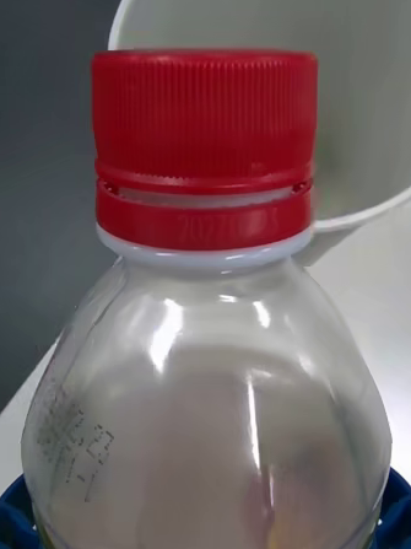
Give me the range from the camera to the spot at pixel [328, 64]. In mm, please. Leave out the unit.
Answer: 399
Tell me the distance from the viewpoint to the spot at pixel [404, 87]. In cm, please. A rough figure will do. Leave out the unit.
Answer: 34
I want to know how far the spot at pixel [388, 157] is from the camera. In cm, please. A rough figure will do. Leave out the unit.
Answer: 37
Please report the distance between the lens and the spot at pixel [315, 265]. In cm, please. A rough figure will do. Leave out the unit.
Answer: 47
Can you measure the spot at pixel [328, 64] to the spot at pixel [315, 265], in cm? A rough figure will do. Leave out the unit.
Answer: 18
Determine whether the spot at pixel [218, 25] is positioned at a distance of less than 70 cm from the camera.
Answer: Yes
